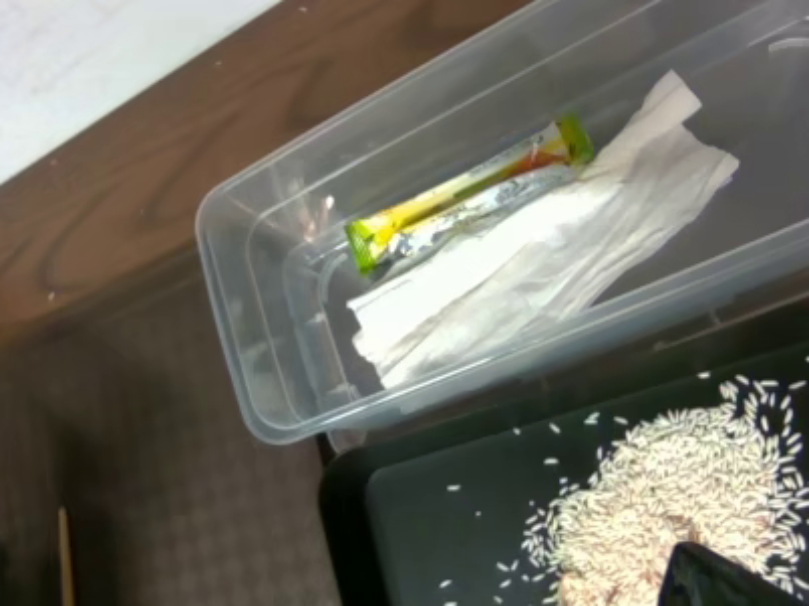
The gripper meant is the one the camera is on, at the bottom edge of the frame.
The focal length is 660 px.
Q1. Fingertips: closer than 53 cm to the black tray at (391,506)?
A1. yes

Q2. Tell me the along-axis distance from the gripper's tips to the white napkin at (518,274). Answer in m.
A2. around 0.257 m

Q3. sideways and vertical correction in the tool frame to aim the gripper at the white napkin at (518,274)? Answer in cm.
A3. 9.6 cm right and 3.0 cm down

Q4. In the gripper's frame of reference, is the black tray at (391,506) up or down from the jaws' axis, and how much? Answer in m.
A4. 0.153 m down

